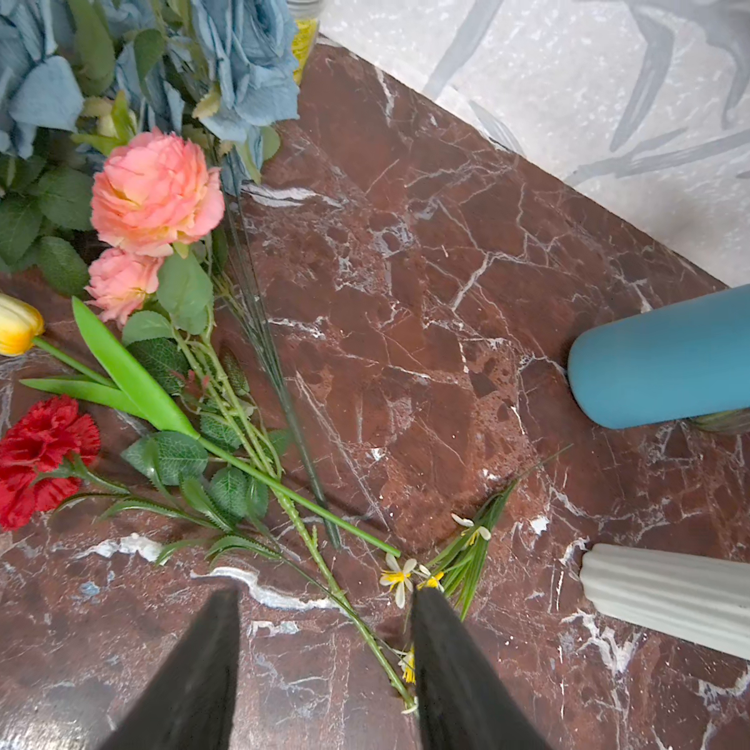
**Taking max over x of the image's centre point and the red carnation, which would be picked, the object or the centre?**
the centre

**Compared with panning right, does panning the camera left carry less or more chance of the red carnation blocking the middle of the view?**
more

